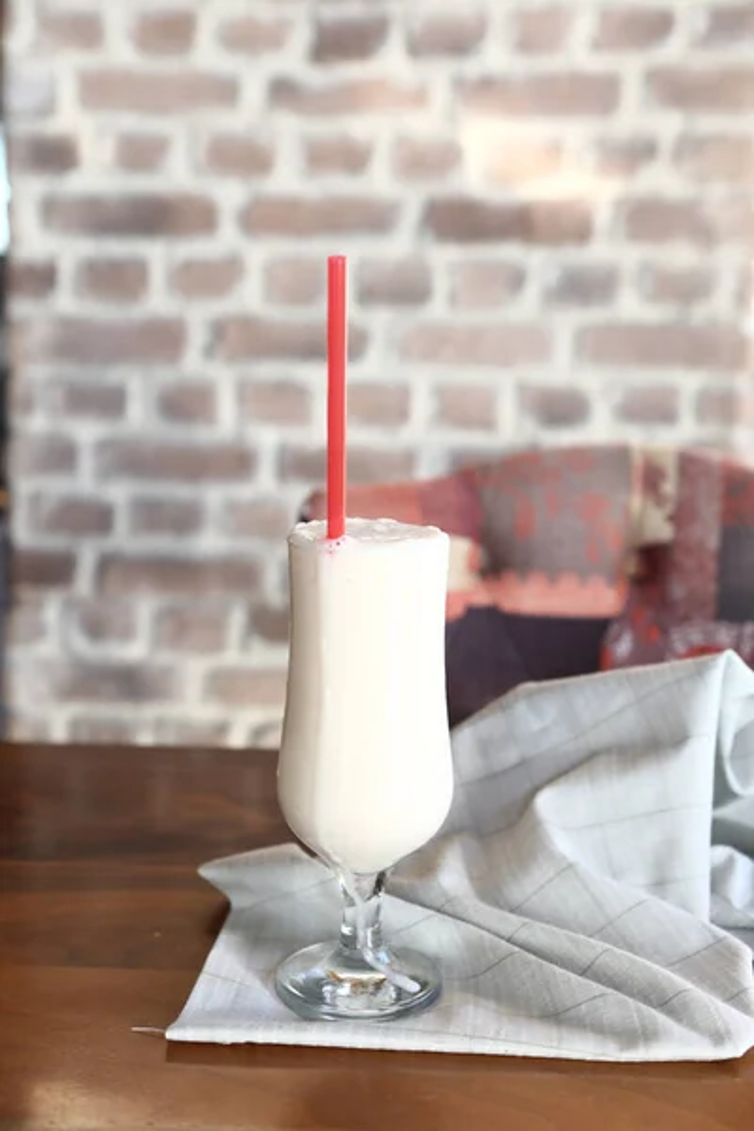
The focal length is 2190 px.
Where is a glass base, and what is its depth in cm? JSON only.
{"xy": [355, 984], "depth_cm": 92.5}
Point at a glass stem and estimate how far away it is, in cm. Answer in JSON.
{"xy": [362, 913], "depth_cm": 95.0}
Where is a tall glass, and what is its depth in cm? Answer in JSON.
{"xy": [364, 749], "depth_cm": 92.4}
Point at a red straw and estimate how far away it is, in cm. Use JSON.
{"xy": [336, 394], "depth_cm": 89.5}
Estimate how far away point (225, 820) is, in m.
1.139
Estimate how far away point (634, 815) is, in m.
1.017
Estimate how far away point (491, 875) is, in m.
1.015
